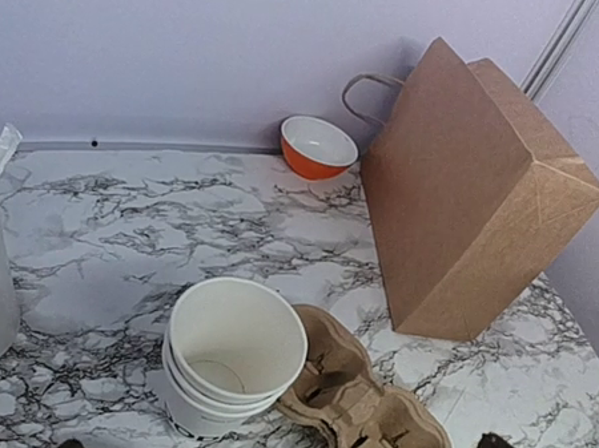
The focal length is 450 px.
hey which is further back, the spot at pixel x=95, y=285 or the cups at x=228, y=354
spot at pixel x=95, y=285
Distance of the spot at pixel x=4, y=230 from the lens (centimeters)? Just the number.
41.4
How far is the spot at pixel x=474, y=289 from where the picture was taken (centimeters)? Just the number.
45.7
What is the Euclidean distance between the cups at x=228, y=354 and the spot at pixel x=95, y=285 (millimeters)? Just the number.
163
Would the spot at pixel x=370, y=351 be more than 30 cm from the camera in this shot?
yes
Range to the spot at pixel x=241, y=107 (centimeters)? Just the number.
63.4
